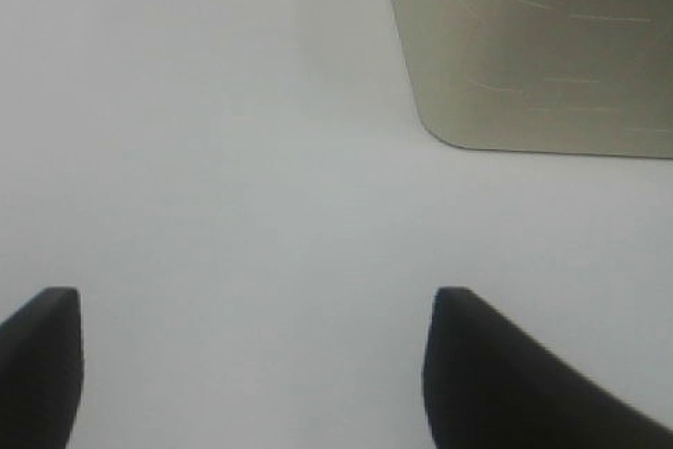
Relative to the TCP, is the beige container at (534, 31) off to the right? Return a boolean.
true
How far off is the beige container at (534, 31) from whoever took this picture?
approximately 15.9 inches
